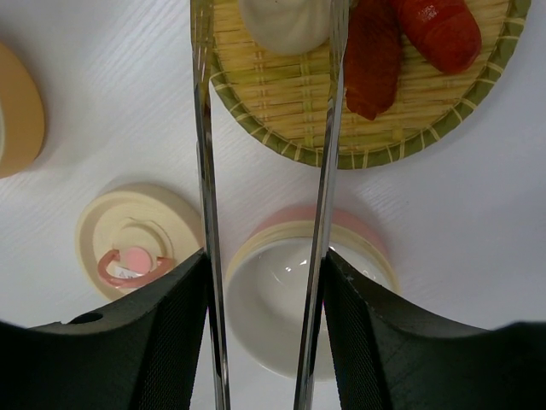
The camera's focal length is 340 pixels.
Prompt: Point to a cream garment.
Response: I don't see any cream garment in this image.

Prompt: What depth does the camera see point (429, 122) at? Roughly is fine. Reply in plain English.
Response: Somewhere near 20 cm.

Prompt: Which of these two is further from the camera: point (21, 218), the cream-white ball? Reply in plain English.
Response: Looks like point (21, 218).

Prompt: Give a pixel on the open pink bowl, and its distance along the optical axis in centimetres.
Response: (273, 299), 26 cm

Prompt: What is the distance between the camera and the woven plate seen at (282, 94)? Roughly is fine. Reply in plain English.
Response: 21 cm, roughly.

